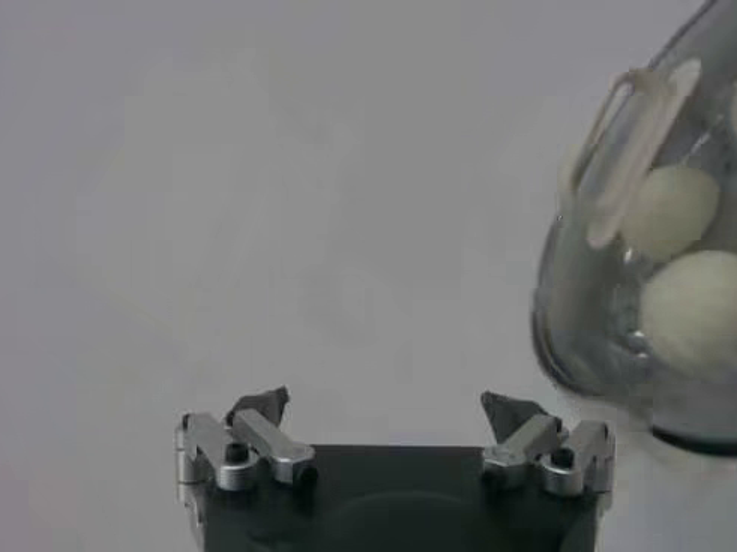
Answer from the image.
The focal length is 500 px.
Input: Compute the depth of the spot at pixel column 258, row 240 in camera coordinates. Reply in plain English.
Output: The camera is 59.8 centimeters from the spot at pixel column 258, row 240.
Input: Distance of the spot at pixel column 377, row 234 from the lens? Reply in plain English.
Output: Close to 60.3 centimeters.
Input: What's the camera's distance to the spot at pixel column 320, row 179? Reply in plain English.
Output: Its depth is about 59.5 centimeters.
